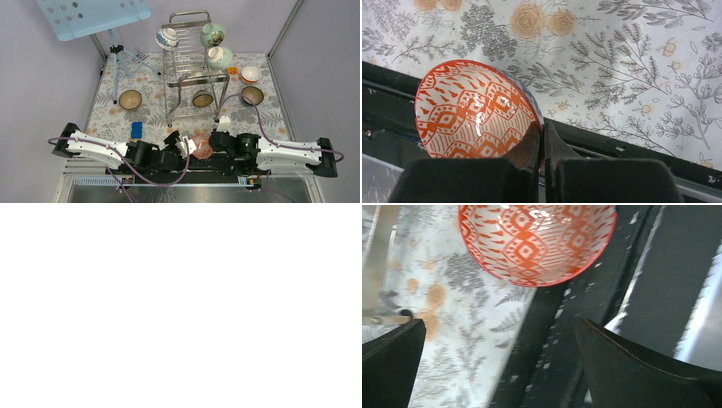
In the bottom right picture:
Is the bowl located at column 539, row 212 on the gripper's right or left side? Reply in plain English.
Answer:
Right!
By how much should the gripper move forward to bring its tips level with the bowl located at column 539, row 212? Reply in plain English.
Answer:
About 4.9 in along the axis.
